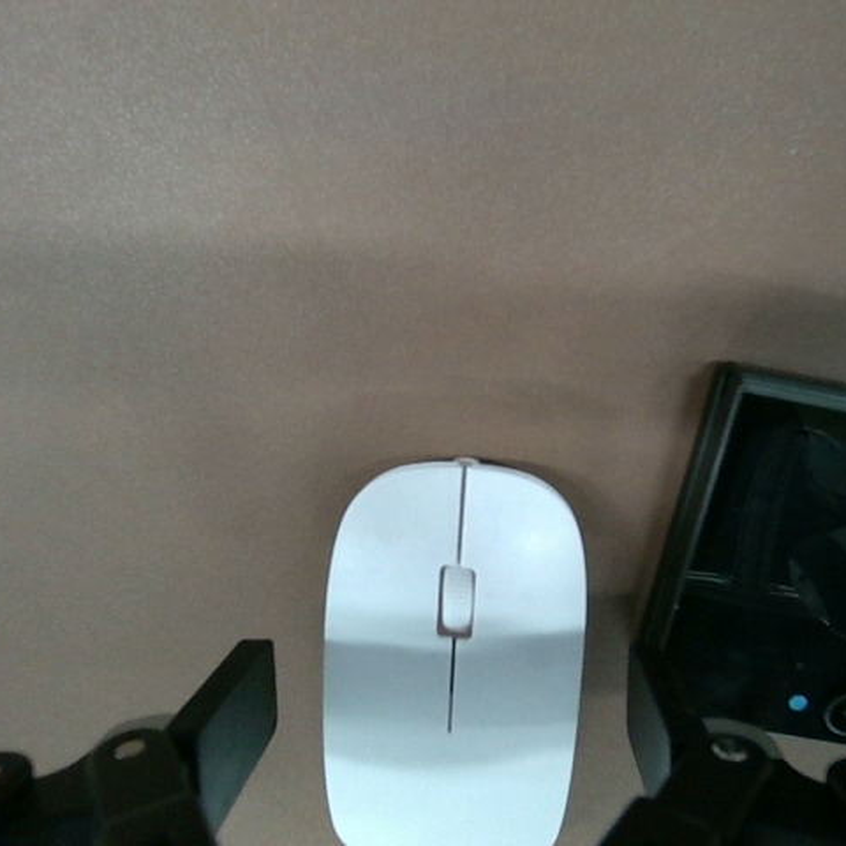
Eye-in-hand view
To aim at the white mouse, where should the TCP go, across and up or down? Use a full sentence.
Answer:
To aim the arm at the white mouse, jog it 2 mm right and 23 mm up.
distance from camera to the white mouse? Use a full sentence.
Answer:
The distance between the lens and the white mouse is 143 mm.
